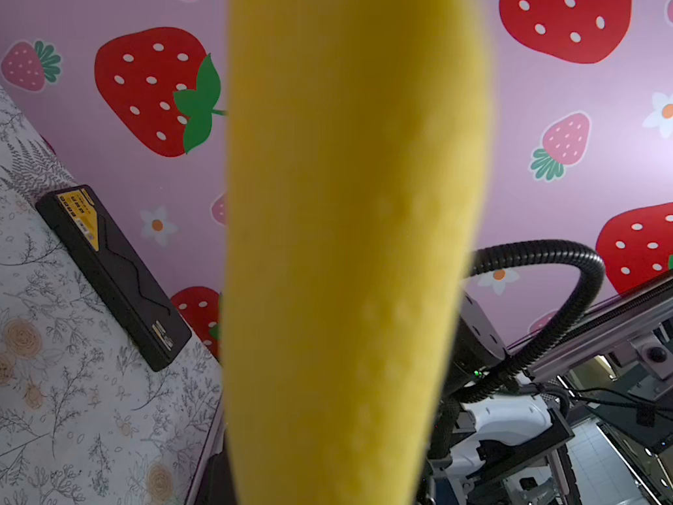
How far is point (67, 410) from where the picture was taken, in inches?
Point (67, 410) sits about 16.1 in away.
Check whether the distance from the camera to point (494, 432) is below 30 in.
yes
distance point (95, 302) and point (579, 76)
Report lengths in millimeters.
My estimate is 687 mm.
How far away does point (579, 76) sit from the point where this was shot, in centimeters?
I'd estimate 61.5 cm.
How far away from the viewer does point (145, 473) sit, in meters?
I'd say 0.457 m.
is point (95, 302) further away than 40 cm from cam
yes
